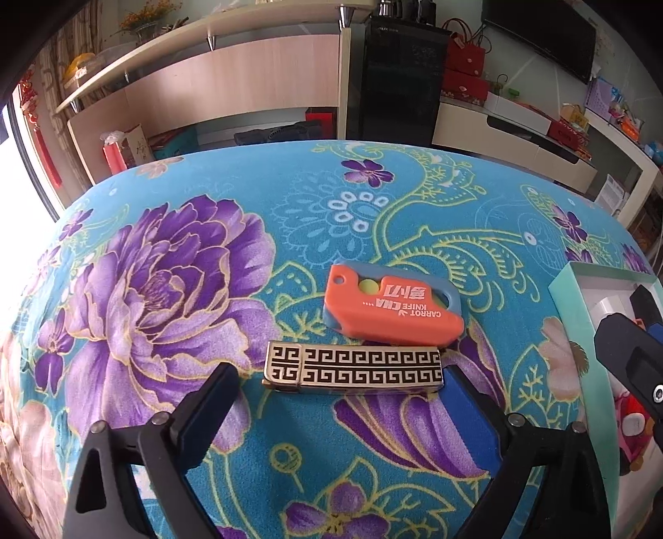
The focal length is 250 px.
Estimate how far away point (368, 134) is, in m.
0.97
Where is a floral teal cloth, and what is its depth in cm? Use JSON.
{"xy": [185, 263], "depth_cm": 15.1}
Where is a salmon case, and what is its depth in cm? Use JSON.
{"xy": [371, 302], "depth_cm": 11.6}
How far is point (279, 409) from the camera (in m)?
0.10
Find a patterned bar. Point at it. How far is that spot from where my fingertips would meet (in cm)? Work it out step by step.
Where the fingertips would meet: at (336, 358), depth ~ 13.1 cm
Patterned bar: at (293, 367), depth ~ 10.4 cm
Ahead = object depth - fingertip depth = 10.4 - 13.1 = -2.7 cm
Right of the fingertips ~ -1.8 cm
Down from the fingertips ~ -0.3 cm
Distance = sqrt(ahead**2 + right**2 + down**2) = sqrt((-2.7)**2 + (-1.8)**2 + (-0.3)**2) = 3.3 cm
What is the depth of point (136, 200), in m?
0.20
